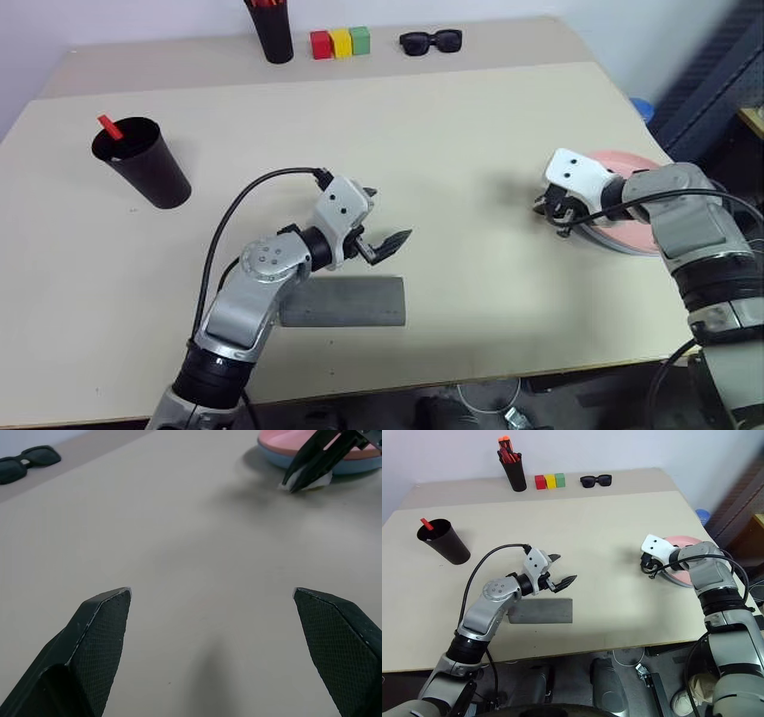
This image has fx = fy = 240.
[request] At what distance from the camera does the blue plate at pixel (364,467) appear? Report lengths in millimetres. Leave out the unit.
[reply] 259
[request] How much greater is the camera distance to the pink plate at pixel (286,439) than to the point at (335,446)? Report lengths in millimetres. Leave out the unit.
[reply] 143
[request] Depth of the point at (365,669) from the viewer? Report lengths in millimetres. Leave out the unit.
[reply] 60
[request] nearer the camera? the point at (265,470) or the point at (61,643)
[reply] point at (61,643)
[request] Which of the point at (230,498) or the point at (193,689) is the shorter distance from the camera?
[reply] point at (193,689)
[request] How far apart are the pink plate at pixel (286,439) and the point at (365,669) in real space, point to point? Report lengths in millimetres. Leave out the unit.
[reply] 409
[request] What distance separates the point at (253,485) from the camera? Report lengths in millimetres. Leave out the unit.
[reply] 298
